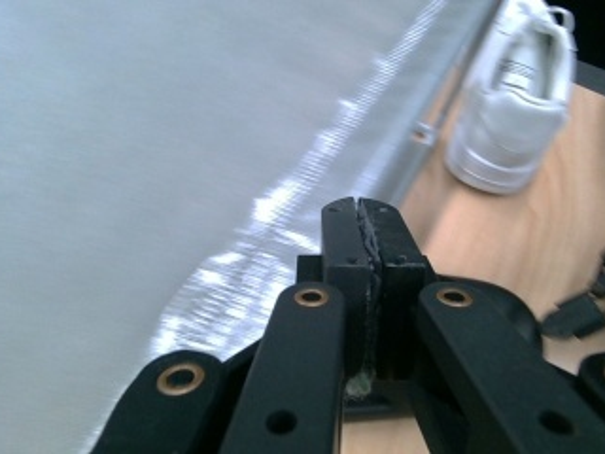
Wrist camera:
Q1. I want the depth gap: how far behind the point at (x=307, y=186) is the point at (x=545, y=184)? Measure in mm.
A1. roughly 242 mm

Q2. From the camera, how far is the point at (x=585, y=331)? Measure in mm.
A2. roughly 294 mm

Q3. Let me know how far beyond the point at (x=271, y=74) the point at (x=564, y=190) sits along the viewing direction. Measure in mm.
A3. roughly 213 mm

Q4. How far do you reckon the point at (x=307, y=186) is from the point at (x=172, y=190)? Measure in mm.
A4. roughly 49 mm

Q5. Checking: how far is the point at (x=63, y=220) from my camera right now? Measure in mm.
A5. roughly 145 mm

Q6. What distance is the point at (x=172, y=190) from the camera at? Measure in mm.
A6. roughly 152 mm

